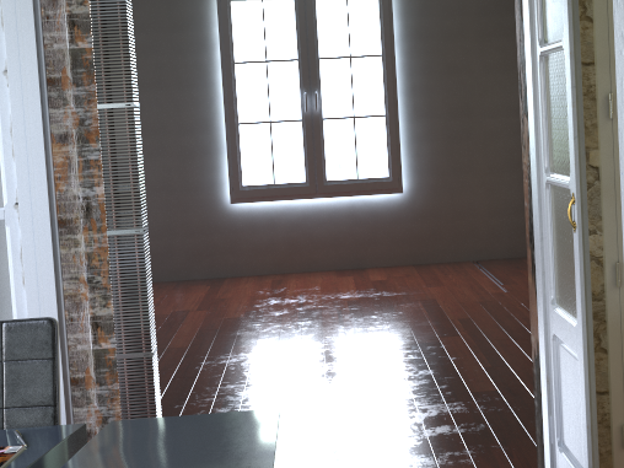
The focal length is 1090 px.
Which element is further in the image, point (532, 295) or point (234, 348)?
point (234, 348)

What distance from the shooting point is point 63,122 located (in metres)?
3.49

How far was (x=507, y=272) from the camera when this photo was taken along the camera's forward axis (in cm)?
930

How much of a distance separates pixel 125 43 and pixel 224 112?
21.6ft

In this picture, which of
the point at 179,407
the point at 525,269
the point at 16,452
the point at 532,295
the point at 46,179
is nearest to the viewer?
the point at 16,452

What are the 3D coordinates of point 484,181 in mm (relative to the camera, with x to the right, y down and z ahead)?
(1615, -494, 10078)

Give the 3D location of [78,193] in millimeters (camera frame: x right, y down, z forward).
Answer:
(-736, -130, 3513)

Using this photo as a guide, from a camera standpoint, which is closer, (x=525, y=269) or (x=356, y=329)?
(x=356, y=329)

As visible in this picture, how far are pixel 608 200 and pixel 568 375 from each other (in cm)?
68

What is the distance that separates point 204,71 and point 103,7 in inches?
260

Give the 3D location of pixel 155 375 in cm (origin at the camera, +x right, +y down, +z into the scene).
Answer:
(-50, 45, 358)

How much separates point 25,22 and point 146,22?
261 inches

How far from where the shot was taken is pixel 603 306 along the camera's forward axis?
153 inches

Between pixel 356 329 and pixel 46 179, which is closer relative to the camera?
pixel 46 179

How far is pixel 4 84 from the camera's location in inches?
137

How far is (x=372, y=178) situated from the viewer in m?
9.96

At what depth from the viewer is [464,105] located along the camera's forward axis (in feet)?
32.8

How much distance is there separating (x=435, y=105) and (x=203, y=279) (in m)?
2.68

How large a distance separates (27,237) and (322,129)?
21.5ft

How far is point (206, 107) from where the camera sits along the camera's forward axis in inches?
394

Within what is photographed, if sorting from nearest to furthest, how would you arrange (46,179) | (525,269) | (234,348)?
(46,179) → (234,348) → (525,269)

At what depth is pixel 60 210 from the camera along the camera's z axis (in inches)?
139

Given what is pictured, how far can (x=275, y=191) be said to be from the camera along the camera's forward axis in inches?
392
